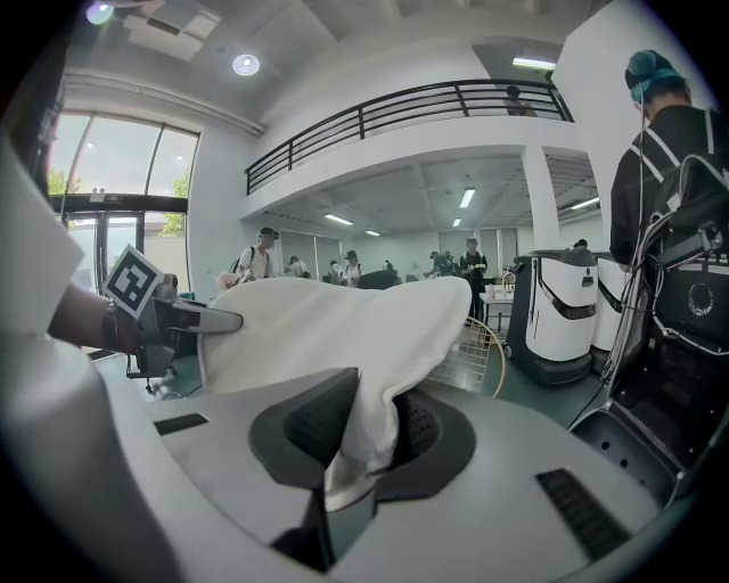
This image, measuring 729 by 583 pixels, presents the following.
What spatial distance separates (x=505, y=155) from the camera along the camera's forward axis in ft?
5.69

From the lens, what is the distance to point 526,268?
3.857 ft

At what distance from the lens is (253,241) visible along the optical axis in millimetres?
3780

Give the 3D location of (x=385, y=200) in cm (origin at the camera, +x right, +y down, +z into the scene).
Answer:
(44.8, -210.5, 393.3)

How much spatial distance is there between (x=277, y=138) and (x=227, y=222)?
2.17 m

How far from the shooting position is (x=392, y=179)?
2.83 metres

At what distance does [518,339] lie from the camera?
1.25 m

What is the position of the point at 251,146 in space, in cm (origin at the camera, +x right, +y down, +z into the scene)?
(-293.6, -357.1, 313.2)

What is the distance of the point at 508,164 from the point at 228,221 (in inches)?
219.26

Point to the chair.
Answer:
(492, 346)

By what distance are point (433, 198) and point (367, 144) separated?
8.076ft

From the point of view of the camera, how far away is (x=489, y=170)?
7.365ft

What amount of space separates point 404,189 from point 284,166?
8.065 feet

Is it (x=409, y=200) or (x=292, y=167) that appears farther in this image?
(x=409, y=200)

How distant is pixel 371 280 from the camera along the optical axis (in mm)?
917

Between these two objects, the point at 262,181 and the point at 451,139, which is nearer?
the point at 451,139

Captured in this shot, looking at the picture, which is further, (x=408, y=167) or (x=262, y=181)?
(x=262, y=181)

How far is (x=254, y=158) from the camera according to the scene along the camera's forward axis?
10.400 ft
